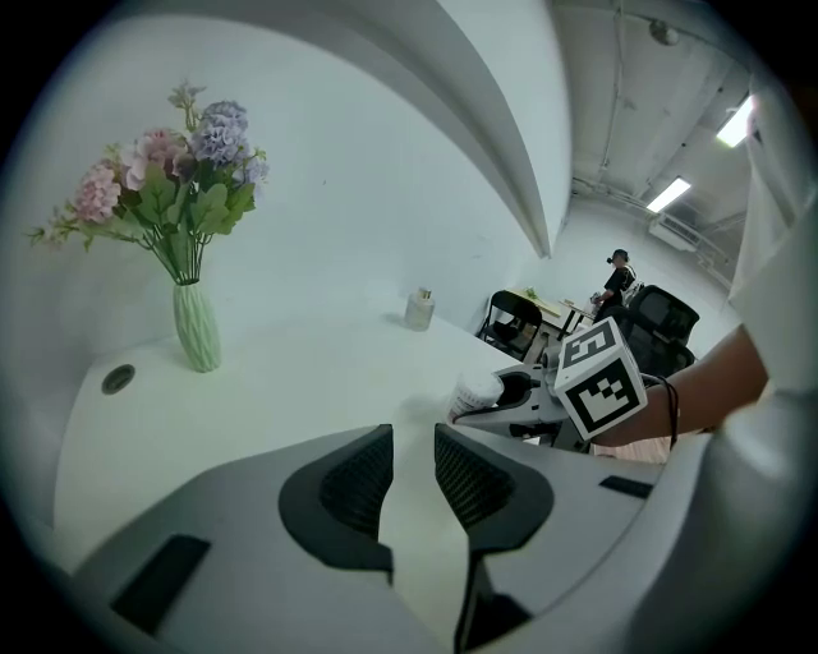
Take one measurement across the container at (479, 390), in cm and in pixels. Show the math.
Real span ≈ 6.7 cm
Edges: (450, 399), (501, 380)
Span in pixels = √((501 − 450)² + (399 − 380)²) = 54 px
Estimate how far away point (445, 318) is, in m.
1.062
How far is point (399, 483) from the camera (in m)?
0.167
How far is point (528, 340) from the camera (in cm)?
160.3
